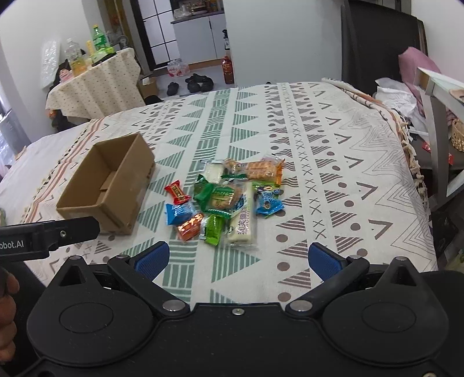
narrower than 2 centimeters, the blue packet at (179, 214)? (Y/N)
Answer: N
Which of the two, the dotted cloth or the cardboard box at (108, 162), is further from the camera?
Answer: The dotted cloth
